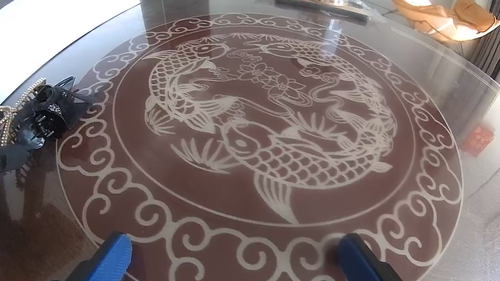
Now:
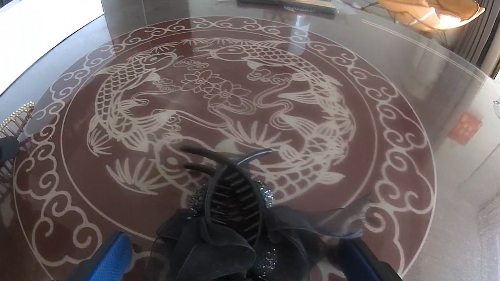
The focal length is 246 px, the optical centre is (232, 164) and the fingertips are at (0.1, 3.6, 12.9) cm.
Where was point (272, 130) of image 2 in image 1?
[329, 122]
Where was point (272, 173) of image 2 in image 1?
[334, 160]
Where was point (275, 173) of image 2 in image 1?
[336, 159]
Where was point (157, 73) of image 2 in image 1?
[212, 62]
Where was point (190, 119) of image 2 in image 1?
[252, 107]
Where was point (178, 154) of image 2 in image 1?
[246, 137]
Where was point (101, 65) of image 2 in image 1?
[148, 50]
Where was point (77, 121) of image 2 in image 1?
[130, 101]
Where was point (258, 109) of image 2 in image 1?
[314, 103]
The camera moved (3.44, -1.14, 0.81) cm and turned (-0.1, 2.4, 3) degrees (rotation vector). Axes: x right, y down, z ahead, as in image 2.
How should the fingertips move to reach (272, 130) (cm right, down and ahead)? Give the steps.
Match in image 1: (329, 122)
Lens distortion: too large to triangulate
Depth by eye ≈ 15.9 cm
Right of the camera = (x − centre x) × depth ÷ focal length = (272 − 232) × 15.9 ÷ 246 = 2.6 cm
Down from the camera = (y − centre y) × depth ÷ focal length = (130 − 164) × 15.9 ÷ 246 = -2.2 cm
From the fingertips = (right, down, depth) − fingertips = (2.6, -2.2, 15.9) − (0.1, 3.6, 12.9) = (2.5, -5.8, 3.0) cm
Is that point where the fingertips would close? no
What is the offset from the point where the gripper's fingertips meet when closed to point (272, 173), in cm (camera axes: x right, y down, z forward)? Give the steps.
Match in image 1: (334, 160)
Lens distortion: too large to triangulate
Depth by eye ≈ 13.9 cm
Right of the camera = (x − centre x) × depth ÷ focal length = (272 − 232) × 13.9 ÷ 246 = 2.3 cm
Down from the camera = (y − centre y) × depth ÷ focal length = (173 − 164) × 13.9 ÷ 246 = 0.5 cm
From the fingertips = (right, down, depth) − fingertips = (2.3, 0.5, 13.9) − (0.1, 3.6, 12.9) = (2.2, -3.1, 1.0) cm
Is that point where the fingertips would close? no
